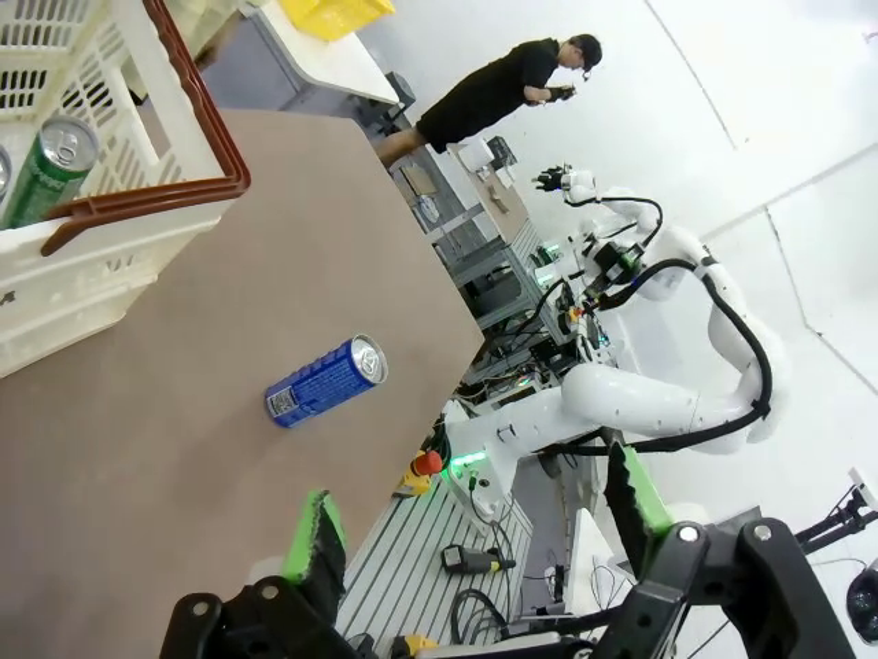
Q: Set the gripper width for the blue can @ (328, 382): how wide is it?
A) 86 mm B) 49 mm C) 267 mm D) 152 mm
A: B) 49 mm
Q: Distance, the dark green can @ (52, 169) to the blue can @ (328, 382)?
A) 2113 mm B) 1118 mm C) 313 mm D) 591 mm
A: C) 313 mm
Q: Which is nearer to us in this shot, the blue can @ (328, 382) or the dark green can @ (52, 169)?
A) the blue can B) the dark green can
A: B) the dark green can
